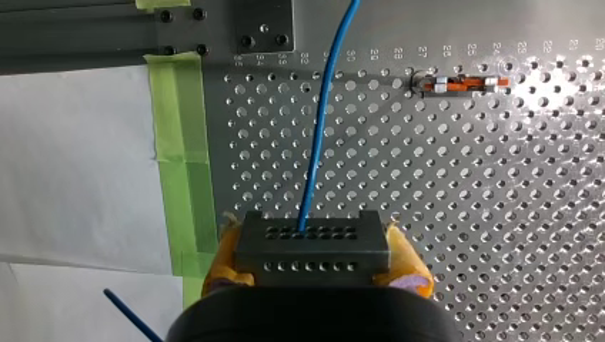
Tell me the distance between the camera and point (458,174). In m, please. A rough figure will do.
0.38 m
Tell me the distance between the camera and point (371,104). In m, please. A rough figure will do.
0.38 m
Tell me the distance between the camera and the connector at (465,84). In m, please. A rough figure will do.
0.22 m
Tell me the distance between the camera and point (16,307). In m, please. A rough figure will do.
0.48 m
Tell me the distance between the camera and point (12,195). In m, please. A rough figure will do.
0.45 m
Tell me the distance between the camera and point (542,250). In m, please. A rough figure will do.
0.39 m
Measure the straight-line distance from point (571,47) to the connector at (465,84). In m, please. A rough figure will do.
0.20 m
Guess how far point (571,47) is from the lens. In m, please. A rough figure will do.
0.35 m
